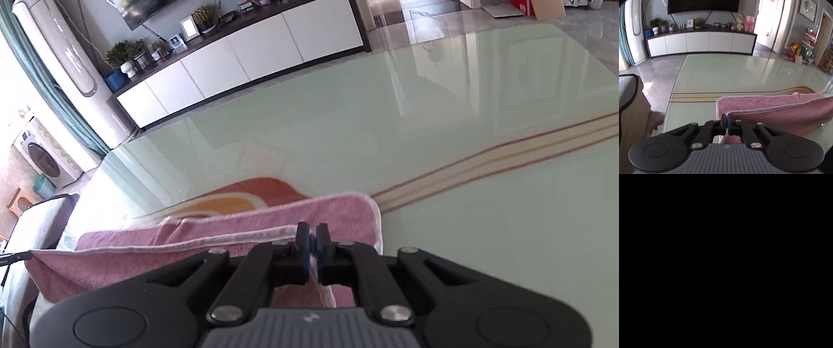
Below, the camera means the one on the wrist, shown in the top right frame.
(1) which is nearer, pixel x=763, y=34 or the waste basket at x=657, y=127
Solution: the waste basket at x=657, y=127
(2) Which is at less depth: pixel x=790, y=53 or the white TV cabinet at x=701, y=41?
Solution: the white TV cabinet at x=701, y=41
(3) What is the depth value of pixel x=689, y=45? I need it in meters.
Solution: 1.41 metres
(4) which of pixel x=786, y=48 and pixel x=745, y=45 does the camera see from farther away
Solution: pixel x=786, y=48
